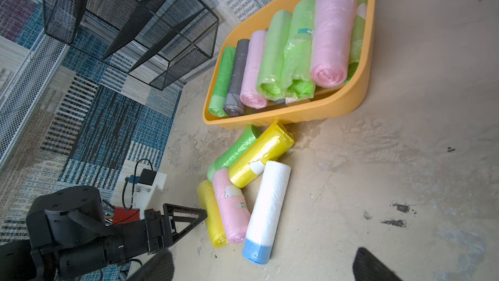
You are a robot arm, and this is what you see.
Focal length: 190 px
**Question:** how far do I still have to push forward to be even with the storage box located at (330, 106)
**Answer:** Roughly 17.9 centimetres ahead of the tips.

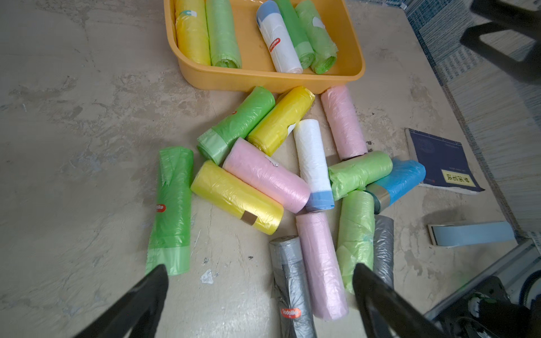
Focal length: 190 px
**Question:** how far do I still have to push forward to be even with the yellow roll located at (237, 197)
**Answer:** Roughly 14.1 centimetres ahead of the tips.

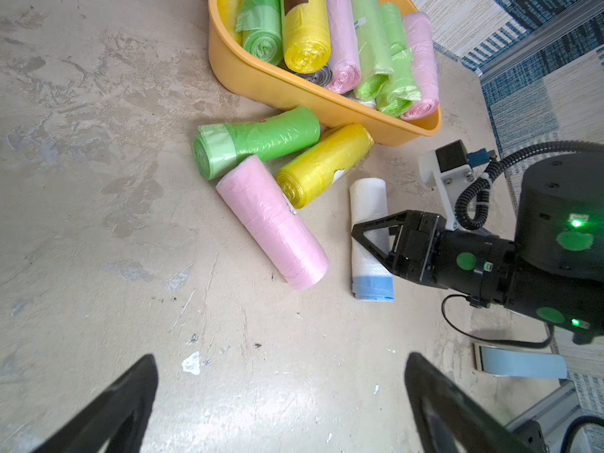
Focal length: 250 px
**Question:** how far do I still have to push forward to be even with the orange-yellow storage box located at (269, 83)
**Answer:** Roughly 23.8 centimetres ahead of the tips.

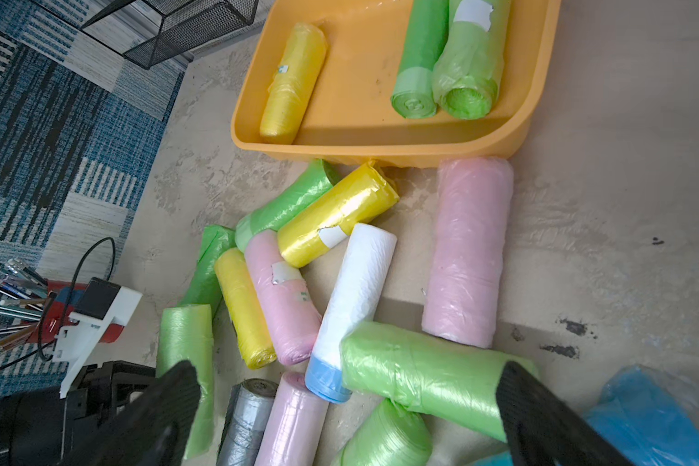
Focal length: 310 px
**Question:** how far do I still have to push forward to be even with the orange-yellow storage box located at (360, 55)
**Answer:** Roughly 38.8 centimetres ahead of the tips.

